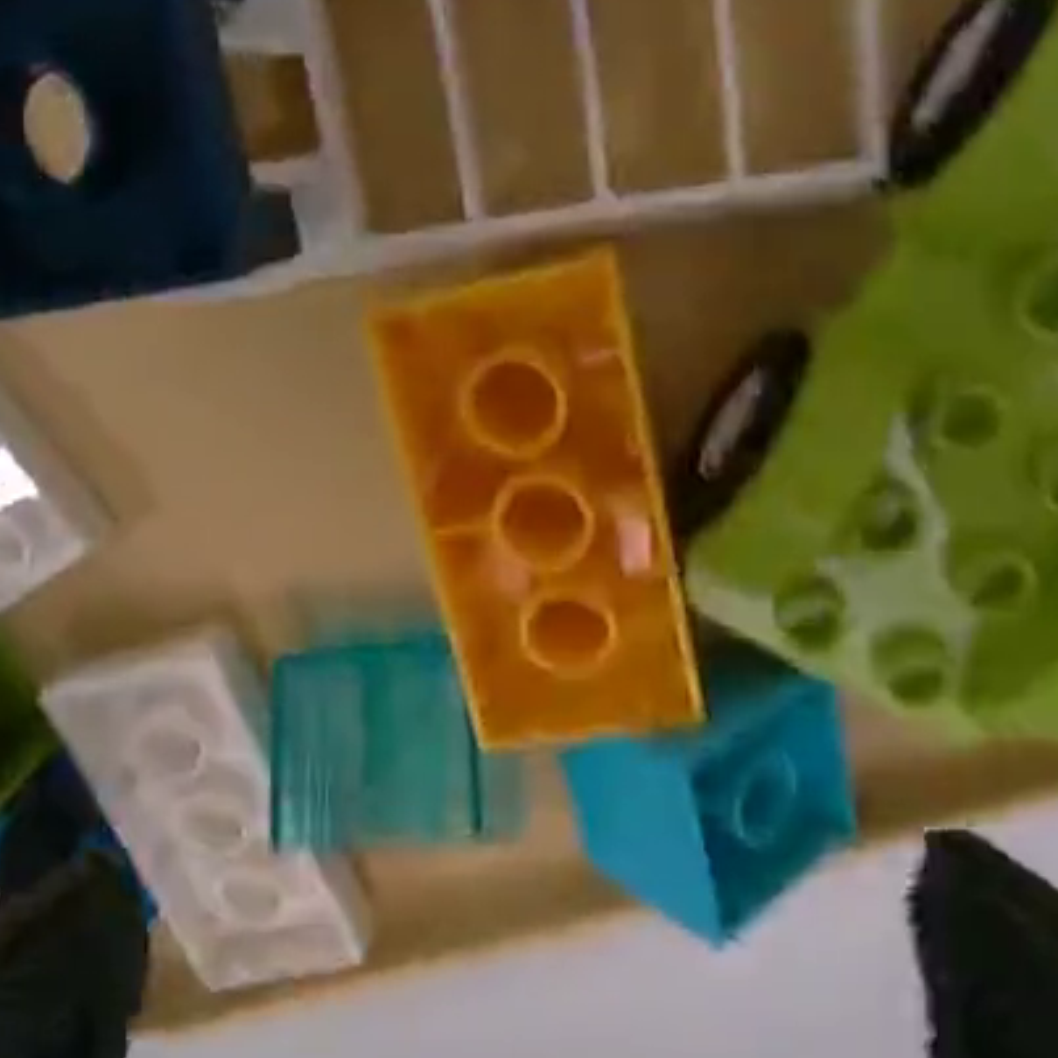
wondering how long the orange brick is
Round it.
6 centimeters.
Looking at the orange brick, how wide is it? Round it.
3 centimeters.
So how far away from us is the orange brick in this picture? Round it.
13 centimeters.
